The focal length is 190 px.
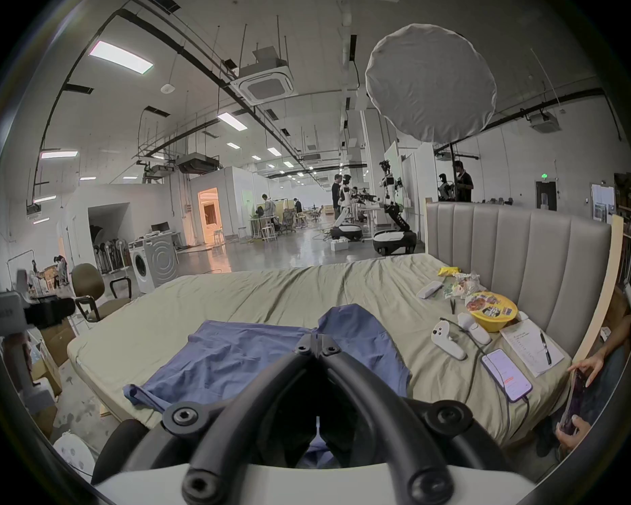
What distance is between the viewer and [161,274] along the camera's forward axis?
222.4 cm

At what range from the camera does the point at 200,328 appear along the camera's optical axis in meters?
0.604

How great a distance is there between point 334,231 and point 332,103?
207.49 inches

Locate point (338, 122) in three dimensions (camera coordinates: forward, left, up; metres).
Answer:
(6.686, -0.938, 5.324)

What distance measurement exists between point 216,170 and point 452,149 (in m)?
7.992

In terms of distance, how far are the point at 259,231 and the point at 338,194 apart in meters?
3.071

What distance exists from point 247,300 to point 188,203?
26.294 feet

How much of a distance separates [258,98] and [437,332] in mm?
4344

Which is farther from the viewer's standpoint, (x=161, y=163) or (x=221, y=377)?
(x=161, y=163)

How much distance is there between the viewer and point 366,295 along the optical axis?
0.771m

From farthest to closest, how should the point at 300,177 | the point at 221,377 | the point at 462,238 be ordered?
the point at 300,177
the point at 462,238
the point at 221,377

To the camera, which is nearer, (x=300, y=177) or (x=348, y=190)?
(x=348, y=190)

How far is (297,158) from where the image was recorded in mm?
7318

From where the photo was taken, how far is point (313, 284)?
3.074ft

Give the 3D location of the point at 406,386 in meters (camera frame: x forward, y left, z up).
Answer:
(0.305, -0.188, -0.277)

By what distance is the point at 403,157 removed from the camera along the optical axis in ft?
12.264

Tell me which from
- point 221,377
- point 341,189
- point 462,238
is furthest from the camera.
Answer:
point 341,189

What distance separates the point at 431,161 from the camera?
2.266 m

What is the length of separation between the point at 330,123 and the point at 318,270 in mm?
7832

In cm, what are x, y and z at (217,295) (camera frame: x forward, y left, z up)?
(92.3, 52.2, -22.6)

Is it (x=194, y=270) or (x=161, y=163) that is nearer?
(x=194, y=270)

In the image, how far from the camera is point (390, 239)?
2802mm

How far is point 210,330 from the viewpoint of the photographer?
23.45 inches
